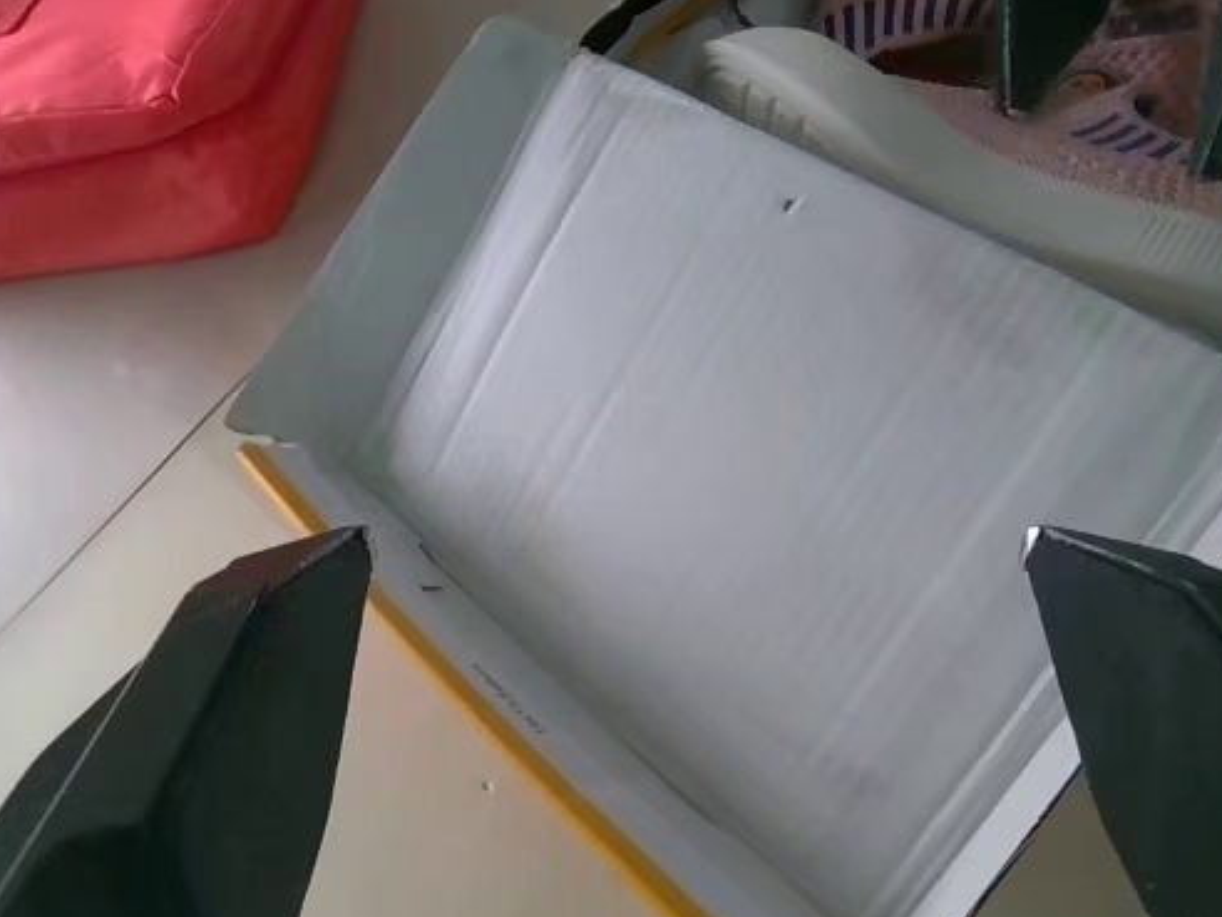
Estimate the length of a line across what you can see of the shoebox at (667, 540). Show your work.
Actual size ≈ 14.3 cm
Endpoints: (494, 734), (952, 224)
Apparent size = sqrt((952 - 494)^2 + (734 - 224)^2) = 685 px
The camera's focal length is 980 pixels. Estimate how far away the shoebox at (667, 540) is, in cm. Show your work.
Depth = focal length * actual size / apparent size = 980 * 14.3 / 685 = 20.5 cm
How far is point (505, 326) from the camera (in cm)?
25.4
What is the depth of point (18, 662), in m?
0.270
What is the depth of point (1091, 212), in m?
0.200
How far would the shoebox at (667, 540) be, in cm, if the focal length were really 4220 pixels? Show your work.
Depth = focal length * actual size / apparent size = 4220 * 14.3 / 685 = 88.1 cm
